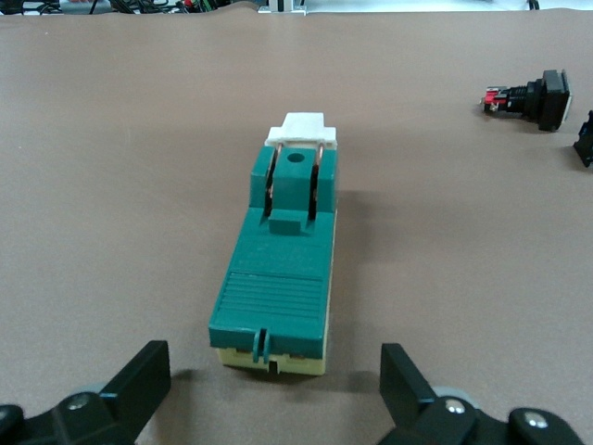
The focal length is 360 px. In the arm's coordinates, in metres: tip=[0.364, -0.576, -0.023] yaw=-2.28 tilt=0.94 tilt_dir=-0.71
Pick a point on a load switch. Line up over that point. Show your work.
Load switch: at (283, 269)
Where the gripper would land: (276, 362)
Error right in the image ~ 0.004 m
Error up in the image ~ 0.020 m
Image right, in the arm's axes = (cos(yaw), sin(yaw)) = (cos(-2.28), sin(-2.28)) = (-0.651, -0.759)
Image up, in the arm's axes = (-sin(yaw), cos(yaw)) = (0.759, -0.651)
Move = error right * image right + error up * image up = 0.004 * (-0.651, -0.759) + 0.020 * (0.759, -0.651) = (0.013, -0.016) m
Target = tip + move = (0.364, -0.576) + (0.013, -0.016) = (0.377, -0.592) m
Length of the move = sqrt(0.013**2 + (-0.016)**2) = 0.021 m
Lined up already (within 0.02 m)? 0.021 >= 0.02, so no
